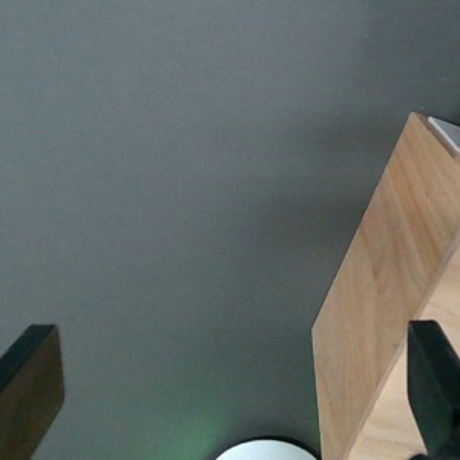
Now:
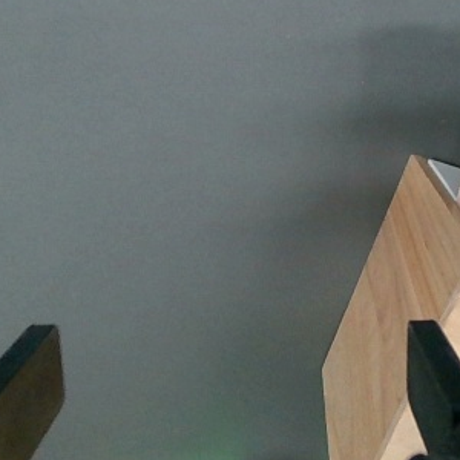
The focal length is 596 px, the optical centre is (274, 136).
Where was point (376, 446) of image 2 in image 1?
[370, 393]
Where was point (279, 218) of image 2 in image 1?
[275, 173]
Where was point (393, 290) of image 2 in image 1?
[390, 243]
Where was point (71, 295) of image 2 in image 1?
[59, 246]
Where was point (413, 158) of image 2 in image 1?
[413, 115]
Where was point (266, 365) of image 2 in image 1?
[255, 324]
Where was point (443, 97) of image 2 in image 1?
[447, 54]
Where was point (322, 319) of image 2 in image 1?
[314, 279]
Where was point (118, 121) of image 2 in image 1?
[115, 67]
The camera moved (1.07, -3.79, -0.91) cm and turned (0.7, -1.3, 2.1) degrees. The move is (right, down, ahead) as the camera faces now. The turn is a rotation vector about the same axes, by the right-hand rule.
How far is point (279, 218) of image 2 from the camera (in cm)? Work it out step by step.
Same point in image 1: (275, 173)
Lens distortion: small
Corrected for the turn = (275, 173) rotated by (-0.7, 1.3, -2.1) degrees = (290, 180)
Parallax in y = 180 - 218 = -38 px
Pixels from centre = 180 - 136 = 44 px
Depth = (focal length * move down - pixels from centre * move ahead) / parallax = (596 * (-3.79) - 44 * (-0.91)) / (-38) = (-2258.84 - (-40.04)) / (-38) = -2218.8 / (-38) = 58.4 cm
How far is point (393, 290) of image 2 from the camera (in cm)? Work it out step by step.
Same point in image 1: (390, 243)
Lens distortion: small
Corrected for the turn = (390, 243) rotated by (-0.7, 1.3, -2.1) degrees = (408, 246)
Parallax in y = 246 - 290 = -44 px
Pixels from centre = 246 - 136 = 110 px
Depth = (focal length * move down - pixels from centre * move ahead) / parallax = (596 * (-3.79) - 110 * (-0.91)) / (-44) = (-2258.84 - (-100.1)) / (-44) = -2158.74 / (-44) = 49.1 cm
